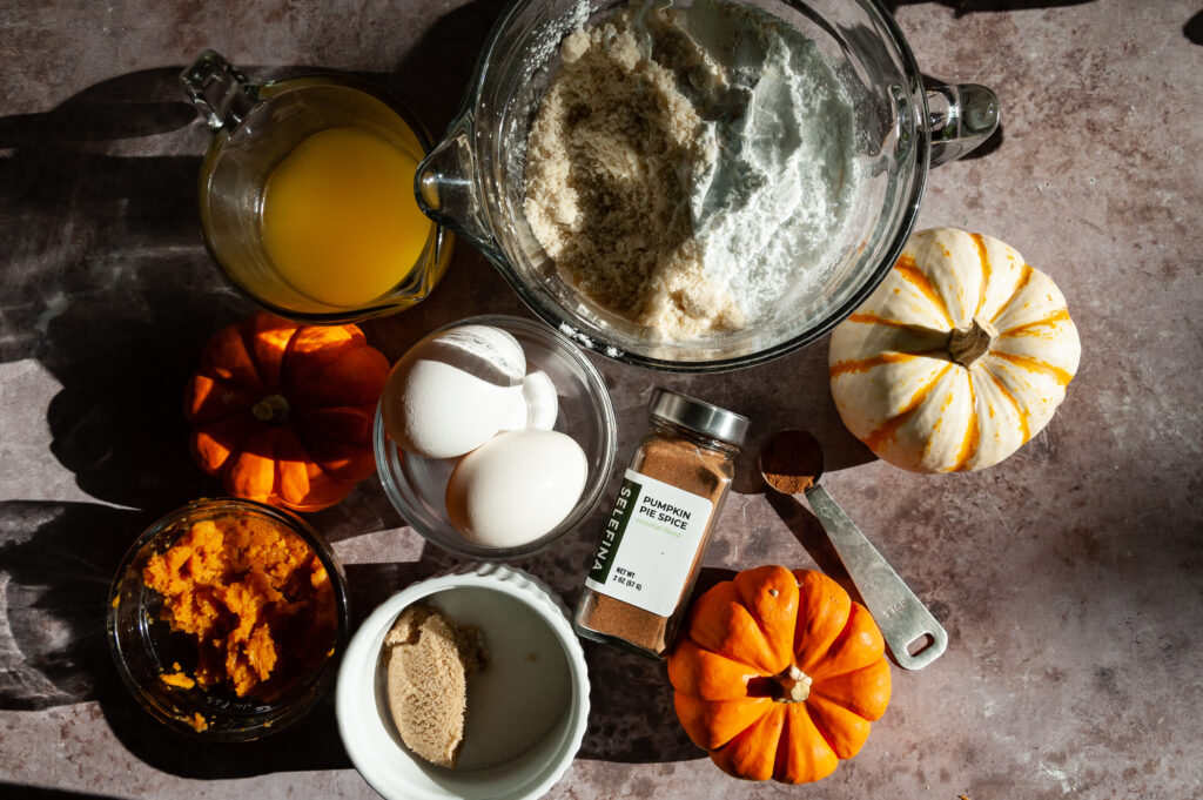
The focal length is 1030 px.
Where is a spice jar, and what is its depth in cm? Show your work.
Pixel: (660, 526)
Edge pixels: (615, 644), (706, 403)
Apparent size = sqrt((706 - 615)^2 + (644 - 403)^2) = 258 px
Physical size ≈ 10.3 cm
Depth = focal length * physical size / apparent size = 1030 * 10.3 / 258 = 41.1 cm
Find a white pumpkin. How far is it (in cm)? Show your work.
Pixel: (953, 355)
Edge pixels: (857, 437), (1047, 276)
Apparent size = sqrt((1047 - 857)^2 + (437 - 276)^2) = 249 px
Physical size ≈ 9.9 cm
Depth = focal length * physical size / apparent size = 1030 * 9.9 / 249 = 41.0 cm
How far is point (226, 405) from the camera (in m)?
0.428
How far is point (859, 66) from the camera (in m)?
0.382
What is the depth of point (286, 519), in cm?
42.1
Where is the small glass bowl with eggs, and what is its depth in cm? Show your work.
Pixel: (495, 438)
Edge pixels: (463, 553), (526, 320)
Apparent size = sqrt((526 - 463)^2 + (553 - 320)^2) = 241 px
Physical size ≈ 9.1 cm
Depth = focal length * physical size / apparent size = 1030 * 9.1 / 241 = 38.9 cm
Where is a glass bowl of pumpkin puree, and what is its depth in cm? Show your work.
Pixel: (228, 618)
Edge pixels: (153, 714), (304, 522)
Apparent size = sqrt((304 - 153)^2 + (714 - 522)^2) = 244 px
Physical size ≈ 10.1 cm
Depth = focal length * physical size / apparent size = 1030 * 10.1 / 244 = 42.6 cm
